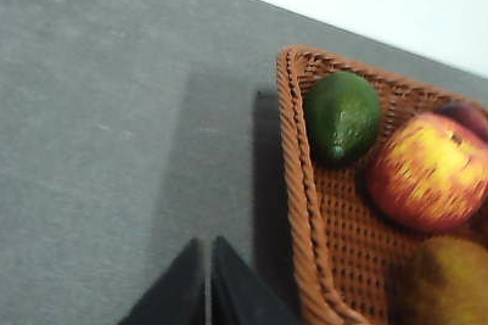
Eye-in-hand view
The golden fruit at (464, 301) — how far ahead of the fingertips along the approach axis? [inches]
Around 4.2 in to go.

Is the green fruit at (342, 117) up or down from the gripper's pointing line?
Shift down.

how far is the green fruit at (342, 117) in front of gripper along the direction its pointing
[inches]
About 9.8 in, forward only.

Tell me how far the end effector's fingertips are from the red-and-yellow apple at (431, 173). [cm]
It measures 24.4 cm.

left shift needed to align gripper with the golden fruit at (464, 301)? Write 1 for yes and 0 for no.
0

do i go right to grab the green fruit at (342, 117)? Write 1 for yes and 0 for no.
1

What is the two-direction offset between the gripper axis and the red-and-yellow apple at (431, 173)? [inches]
Shift 5.2 in right and 2.9 in down.

